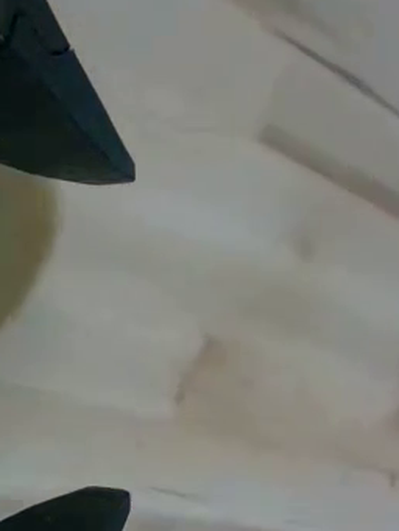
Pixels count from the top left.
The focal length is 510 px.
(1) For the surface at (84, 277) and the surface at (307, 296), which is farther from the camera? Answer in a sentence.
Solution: The more distant is the surface at (307, 296).
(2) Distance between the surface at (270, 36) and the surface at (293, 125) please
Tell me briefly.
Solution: Around 0.038m, point to point.
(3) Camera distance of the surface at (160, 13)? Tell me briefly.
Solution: Looks like 0.197m.
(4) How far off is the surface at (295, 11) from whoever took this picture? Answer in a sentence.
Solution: It's roughly 0.218m from the lens.
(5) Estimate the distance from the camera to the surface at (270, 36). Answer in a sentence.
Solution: The depth is 0.215m.
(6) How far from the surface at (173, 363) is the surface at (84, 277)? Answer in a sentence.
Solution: It's about 0.056m.
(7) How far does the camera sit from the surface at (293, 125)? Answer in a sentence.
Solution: Its depth is about 0.227m.
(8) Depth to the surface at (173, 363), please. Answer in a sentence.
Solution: That's 0.224m.
